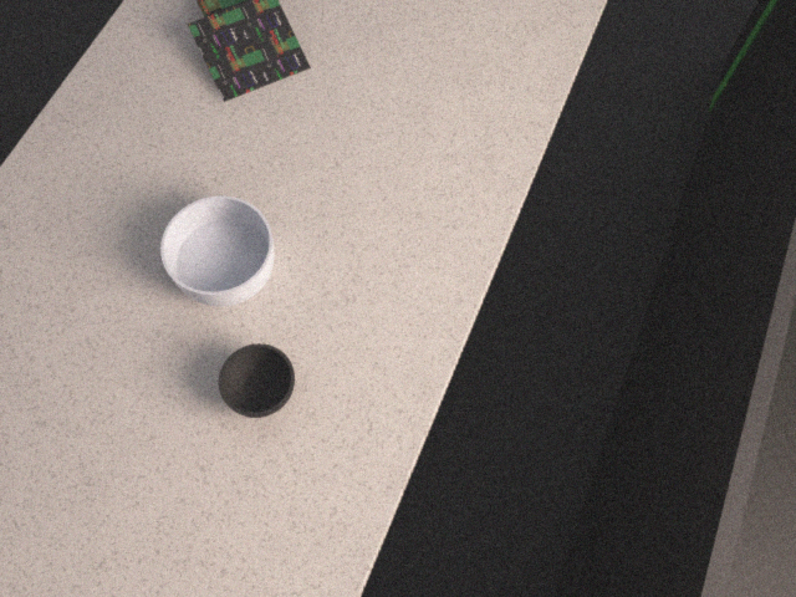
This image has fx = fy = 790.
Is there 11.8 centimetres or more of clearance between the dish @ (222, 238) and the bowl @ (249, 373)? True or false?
false
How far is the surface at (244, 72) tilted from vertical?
73 degrees
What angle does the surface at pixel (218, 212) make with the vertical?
7 degrees
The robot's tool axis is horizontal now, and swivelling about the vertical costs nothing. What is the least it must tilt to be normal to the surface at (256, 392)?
90 degrees
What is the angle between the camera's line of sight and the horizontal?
66 degrees
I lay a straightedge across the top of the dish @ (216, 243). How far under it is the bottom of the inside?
4.7 centimetres
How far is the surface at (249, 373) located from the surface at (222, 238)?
19.6 centimetres
